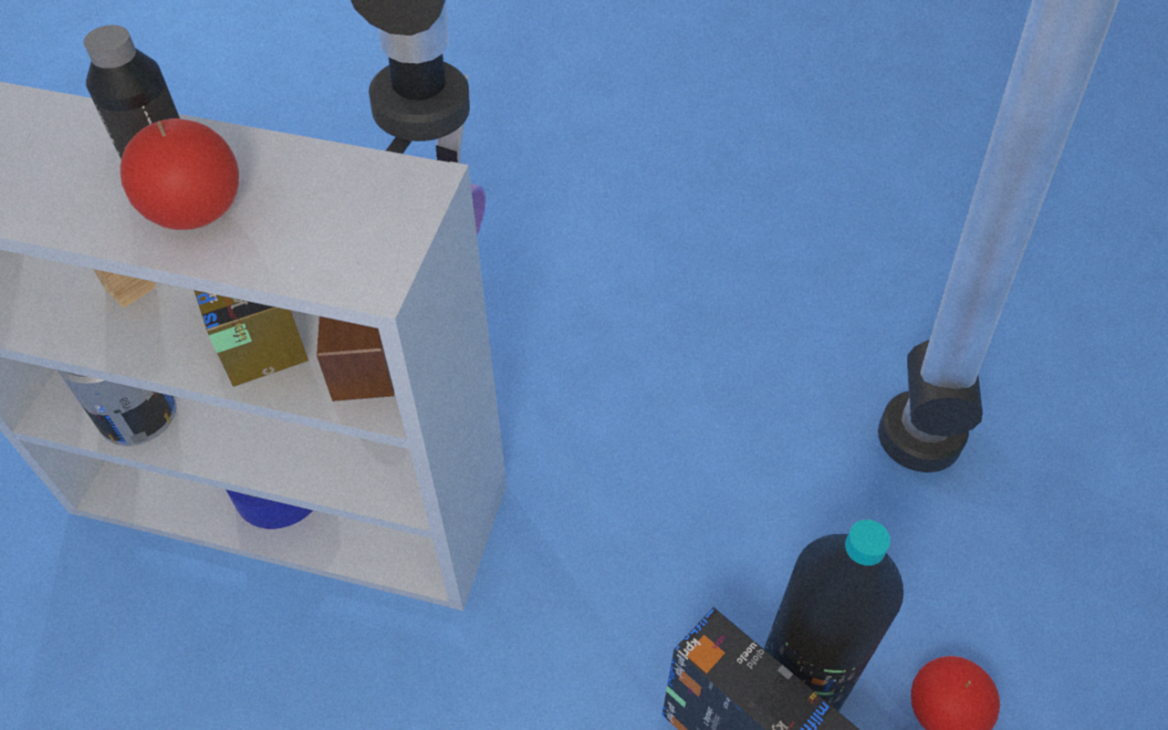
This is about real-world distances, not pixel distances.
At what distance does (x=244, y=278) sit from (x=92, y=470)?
0.557 metres

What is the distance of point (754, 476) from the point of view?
1.158m

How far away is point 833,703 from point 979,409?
1.123 ft

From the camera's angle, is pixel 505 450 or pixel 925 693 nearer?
pixel 925 693

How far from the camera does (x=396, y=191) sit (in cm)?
75.5

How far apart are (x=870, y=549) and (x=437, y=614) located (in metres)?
0.485

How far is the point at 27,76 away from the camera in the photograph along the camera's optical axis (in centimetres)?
158.2

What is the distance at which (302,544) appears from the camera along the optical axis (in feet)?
3.584

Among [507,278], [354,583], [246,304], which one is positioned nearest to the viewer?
[246,304]

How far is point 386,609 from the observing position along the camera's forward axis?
3.491 ft

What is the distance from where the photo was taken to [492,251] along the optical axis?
4.473 feet

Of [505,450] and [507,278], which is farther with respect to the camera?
[507,278]

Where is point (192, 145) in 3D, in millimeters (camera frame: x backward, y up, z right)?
(-686, 146, -260)

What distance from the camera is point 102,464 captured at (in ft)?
3.773

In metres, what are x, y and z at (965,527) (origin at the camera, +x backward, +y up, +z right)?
(-1.119, -0.177, 0.414)

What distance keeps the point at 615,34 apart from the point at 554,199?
1.259ft

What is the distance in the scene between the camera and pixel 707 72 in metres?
1.586
